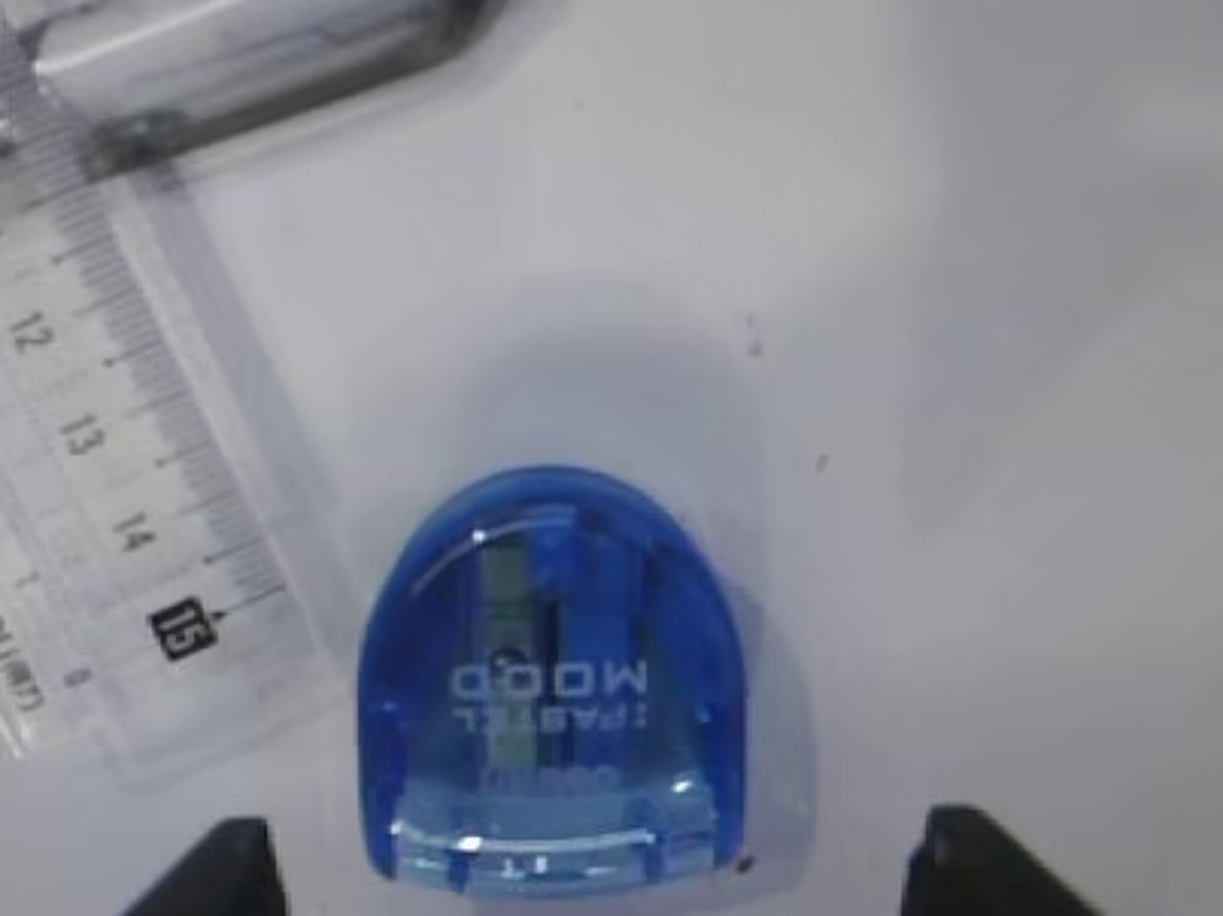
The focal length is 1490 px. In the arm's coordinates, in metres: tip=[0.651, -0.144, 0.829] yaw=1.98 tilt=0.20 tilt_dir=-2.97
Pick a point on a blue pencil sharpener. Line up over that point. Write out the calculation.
Blue pencil sharpener: pixel (553, 668)
Where the gripper would land: (577, 784)
Gap right in the image ≈ -0.002 m
Gap up in the image ≈ 0.011 m
Image right, in the arm's axes = (cos(yaw), sin(yaw)) = (cos(1.98), sin(1.98)) = (-0.398, 0.917)
Image up, in the arm's axes = (-sin(yaw), cos(yaw)) = (-0.917, -0.398)
Move = gap right × image right + gap up × image up = -0.002 × (-0.398, 0.917) + 0.011 × (-0.917, -0.398) = (-0.009, -0.006) m
Target = tip + move = (0.651, -0.144) + (-0.009, -0.006) = (0.642, -0.150) m
Length of the move = √((-0.009)² + (-0.006)²) = 0.011 m
Already lined up (within 0.02 m)? 0.011 < 0.02, so yes
